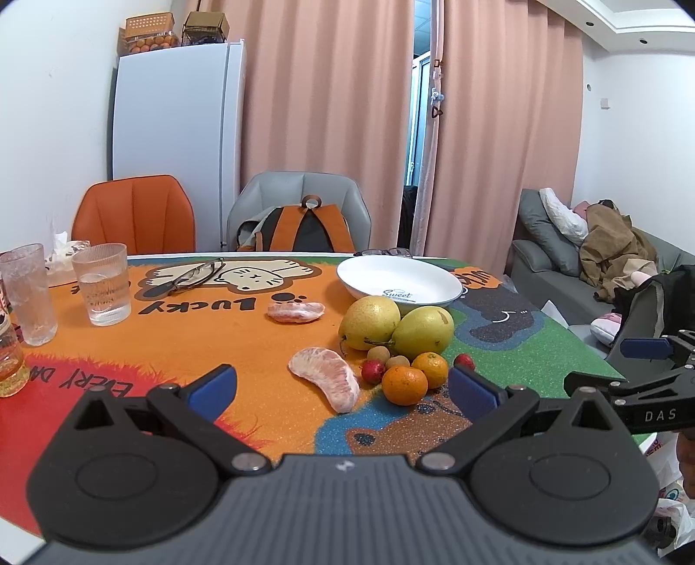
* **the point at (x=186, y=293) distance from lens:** 47.3 cm
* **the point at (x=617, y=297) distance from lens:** 134.3 cm
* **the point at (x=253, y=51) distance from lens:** 128.2 cm
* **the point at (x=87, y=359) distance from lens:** 28.7 cm
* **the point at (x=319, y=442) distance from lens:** 24.5 cm
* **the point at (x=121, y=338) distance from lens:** 33.8 cm
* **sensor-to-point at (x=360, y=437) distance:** 25.3 cm
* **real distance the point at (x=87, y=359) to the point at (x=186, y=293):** 20.8 cm
